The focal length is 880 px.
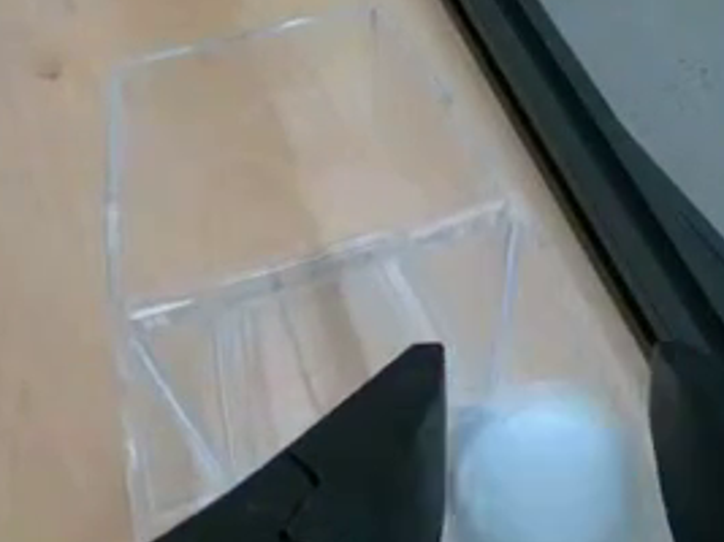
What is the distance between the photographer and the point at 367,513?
0.065 metres

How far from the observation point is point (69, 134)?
264 millimetres

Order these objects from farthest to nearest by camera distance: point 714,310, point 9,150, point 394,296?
point 9,150 > point 394,296 > point 714,310

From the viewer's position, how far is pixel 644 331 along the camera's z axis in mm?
214

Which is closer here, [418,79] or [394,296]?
[394,296]

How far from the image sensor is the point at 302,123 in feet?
0.856

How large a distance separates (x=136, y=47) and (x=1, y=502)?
0.143 m

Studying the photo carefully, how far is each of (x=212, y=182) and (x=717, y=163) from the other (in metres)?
1.201

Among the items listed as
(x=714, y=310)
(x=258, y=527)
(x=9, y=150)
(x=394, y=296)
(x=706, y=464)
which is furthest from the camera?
(x=9, y=150)

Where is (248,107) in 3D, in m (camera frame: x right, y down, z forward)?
(-0.033, -0.049, 0.265)

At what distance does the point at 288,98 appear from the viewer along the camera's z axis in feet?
0.874

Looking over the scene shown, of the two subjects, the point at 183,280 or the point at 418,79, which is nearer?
the point at 183,280

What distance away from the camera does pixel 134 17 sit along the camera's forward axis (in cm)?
28.9

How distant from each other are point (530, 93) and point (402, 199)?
0.047 meters

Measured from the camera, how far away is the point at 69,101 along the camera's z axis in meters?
0.271

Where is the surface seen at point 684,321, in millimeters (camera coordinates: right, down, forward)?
(76, 12, 199)

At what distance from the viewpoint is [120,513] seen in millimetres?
203

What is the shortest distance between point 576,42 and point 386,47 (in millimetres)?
1259

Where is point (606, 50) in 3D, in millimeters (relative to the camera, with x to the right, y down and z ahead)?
(414, -373, 1433)

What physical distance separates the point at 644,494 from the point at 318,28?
17.4 centimetres

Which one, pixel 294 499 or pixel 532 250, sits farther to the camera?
pixel 532 250

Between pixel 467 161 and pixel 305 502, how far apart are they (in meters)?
0.192

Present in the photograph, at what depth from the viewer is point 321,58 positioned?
0.275 metres
